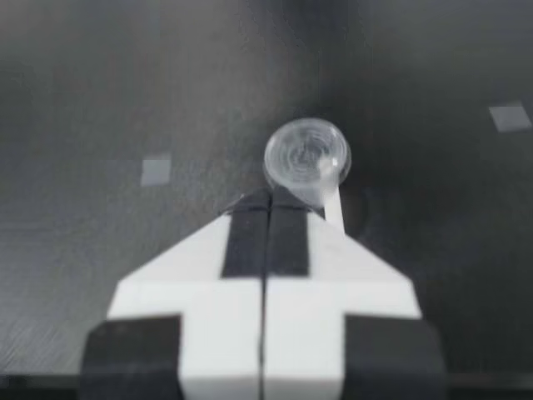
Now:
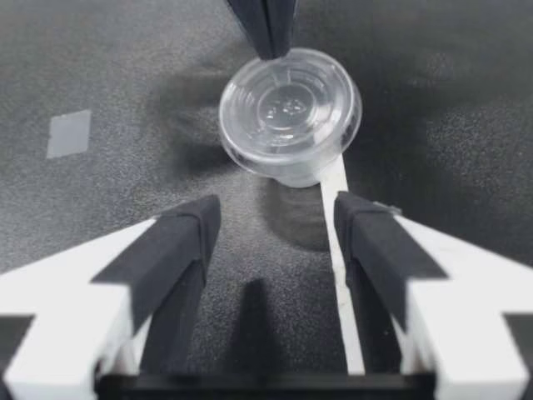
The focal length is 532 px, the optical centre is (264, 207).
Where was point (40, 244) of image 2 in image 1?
[137, 240]
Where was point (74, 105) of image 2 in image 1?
[159, 152]
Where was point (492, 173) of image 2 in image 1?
[432, 203]
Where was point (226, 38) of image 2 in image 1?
[264, 114]
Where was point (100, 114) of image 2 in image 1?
[177, 159]
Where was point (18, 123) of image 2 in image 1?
[120, 163]
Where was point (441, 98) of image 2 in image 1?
[403, 157]
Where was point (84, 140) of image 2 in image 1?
[167, 175]
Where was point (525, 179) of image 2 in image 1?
[452, 207]
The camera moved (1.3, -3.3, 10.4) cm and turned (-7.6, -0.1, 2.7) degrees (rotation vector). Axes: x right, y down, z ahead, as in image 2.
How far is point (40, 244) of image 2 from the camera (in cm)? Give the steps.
Same point in image 1: (137, 240)
Lens distortion: small
Corrected for the turn = (137, 240) rotated by (7.6, 0.1, -2.7) degrees = (138, 175)
Parallax in x = 138 - 40 = 98 px
Pixels from centre = 138 - 264 = -126 px
Depth = (focal length · move right - pixels from centre · move ahead) / parallax = (532 · 1.3 - (-126) · 10.4) / 98 = (691.6 - (-1310.4)) / 98 = 2002 / 98 = 20.4 cm
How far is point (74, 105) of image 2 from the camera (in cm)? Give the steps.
Same point in image 1: (159, 152)
Lens distortion: small
Corrected for the turn = (159, 152) rotated by (7.6, 0.1, -2.7) degrees = (153, 84)
Parallax in x = 153 - 74 = 79 px
Pixels from centre = 153 - 264 = -111 px
Depth = (focal length · move right - pixels from centre · move ahead) / parallax = (532 · 1.3 - (-111) · 10.4) / 79 = (691.6 - (-1154.4)) / 79 = 1846 / 79 = 23.4 cm
